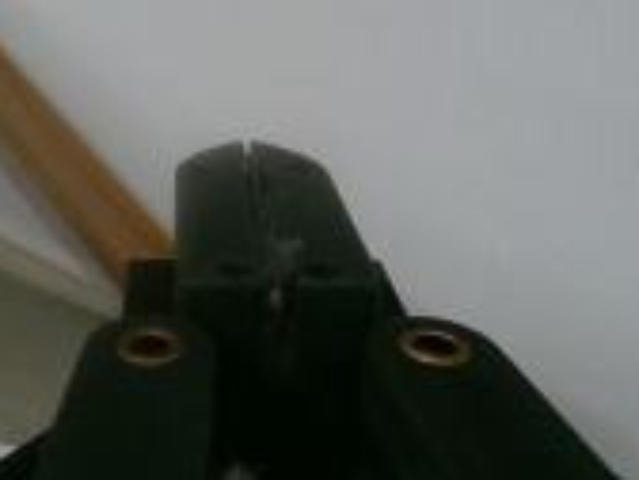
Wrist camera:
- Can you tell how far the surface at x=583, y=264 is from the camera in mm? Roughly is fine. Return JSON.
- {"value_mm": 186}
- Can you tell how far the surface at x=458, y=112 is from the camera in mm? Roughly is fine. Return JSON.
- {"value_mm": 213}
- Can you tell how far the surface at x=424, y=184 is from the camera in mm? Roughly is fine. Return JSON.
- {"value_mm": 201}
